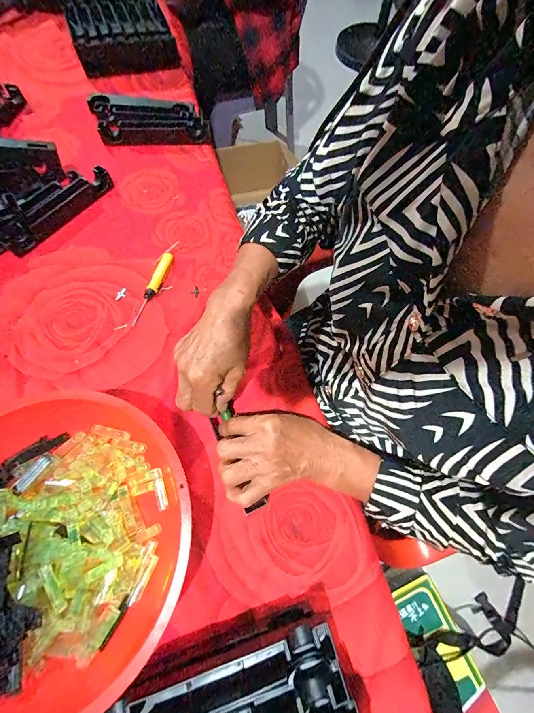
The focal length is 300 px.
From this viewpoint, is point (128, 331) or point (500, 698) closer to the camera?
point (128, 331)

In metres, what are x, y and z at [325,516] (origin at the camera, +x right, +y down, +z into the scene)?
(0.064, 0.173, 0.326)

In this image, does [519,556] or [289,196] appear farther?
[289,196]

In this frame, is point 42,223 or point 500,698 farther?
point 500,698

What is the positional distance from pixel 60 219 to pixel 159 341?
0.289 metres

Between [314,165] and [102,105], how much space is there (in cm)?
52.2

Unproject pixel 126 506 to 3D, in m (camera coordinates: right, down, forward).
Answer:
(-0.146, 0.155, 0.313)

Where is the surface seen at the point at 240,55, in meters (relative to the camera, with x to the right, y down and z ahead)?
(-0.079, -0.907, 0.910)

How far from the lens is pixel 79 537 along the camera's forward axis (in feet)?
0.950

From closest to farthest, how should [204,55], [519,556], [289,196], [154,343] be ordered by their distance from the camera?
[519,556]
[289,196]
[154,343]
[204,55]

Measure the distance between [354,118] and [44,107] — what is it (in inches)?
27.81

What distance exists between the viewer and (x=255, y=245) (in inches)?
13.24

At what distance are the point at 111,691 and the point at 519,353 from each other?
34.5 centimetres

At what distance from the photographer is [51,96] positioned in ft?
2.063

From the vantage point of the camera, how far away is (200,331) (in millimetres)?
293

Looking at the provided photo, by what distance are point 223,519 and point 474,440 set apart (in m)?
0.250

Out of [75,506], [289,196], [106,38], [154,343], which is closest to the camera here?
[75,506]

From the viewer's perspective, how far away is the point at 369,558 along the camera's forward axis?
310mm

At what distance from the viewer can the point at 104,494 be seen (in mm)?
308

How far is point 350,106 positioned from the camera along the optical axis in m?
0.256

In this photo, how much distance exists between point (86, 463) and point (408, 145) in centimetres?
40.4

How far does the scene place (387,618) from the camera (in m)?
0.289

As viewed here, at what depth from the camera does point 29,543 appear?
275 millimetres
